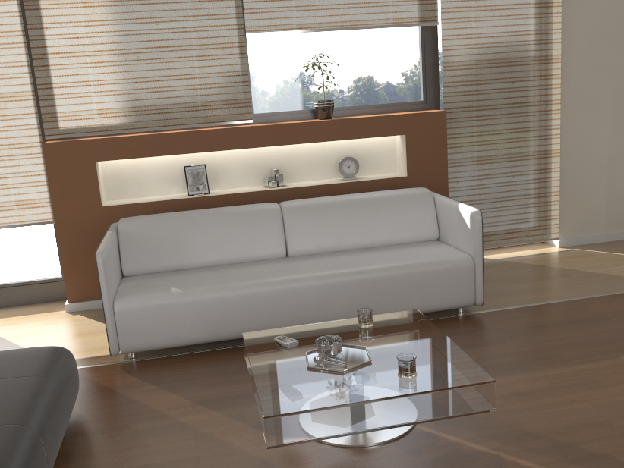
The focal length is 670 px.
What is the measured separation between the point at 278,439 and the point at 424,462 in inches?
23.2

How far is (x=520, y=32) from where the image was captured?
5.14m

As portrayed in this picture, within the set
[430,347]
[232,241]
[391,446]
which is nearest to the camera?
[391,446]

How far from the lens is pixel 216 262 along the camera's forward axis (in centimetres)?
432

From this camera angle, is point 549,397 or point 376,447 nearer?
point 376,447

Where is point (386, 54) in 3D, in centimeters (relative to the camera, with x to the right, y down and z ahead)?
(58, -140, 526)

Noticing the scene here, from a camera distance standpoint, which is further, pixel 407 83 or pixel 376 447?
pixel 407 83

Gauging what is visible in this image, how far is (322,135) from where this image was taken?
4931 millimetres

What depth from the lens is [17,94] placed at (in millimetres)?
4574

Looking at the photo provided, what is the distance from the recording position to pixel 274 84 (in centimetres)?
514

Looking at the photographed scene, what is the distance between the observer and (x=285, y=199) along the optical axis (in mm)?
4974

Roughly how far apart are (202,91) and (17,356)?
7.85ft

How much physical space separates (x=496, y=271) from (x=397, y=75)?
1.71m

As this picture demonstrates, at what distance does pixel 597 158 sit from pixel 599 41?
922 millimetres

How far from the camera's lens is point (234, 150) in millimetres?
5084

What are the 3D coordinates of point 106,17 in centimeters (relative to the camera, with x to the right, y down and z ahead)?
(-139, -147, 458)

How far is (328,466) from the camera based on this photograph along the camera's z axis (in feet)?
8.58

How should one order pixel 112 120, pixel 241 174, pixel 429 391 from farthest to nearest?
pixel 241 174 → pixel 112 120 → pixel 429 391

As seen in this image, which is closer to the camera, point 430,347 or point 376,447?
point 376,447

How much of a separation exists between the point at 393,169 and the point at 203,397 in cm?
271

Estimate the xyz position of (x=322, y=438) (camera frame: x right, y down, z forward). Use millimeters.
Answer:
(38, 758, 2480)

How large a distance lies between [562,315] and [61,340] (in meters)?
3.10

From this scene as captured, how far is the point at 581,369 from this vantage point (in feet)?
10.8
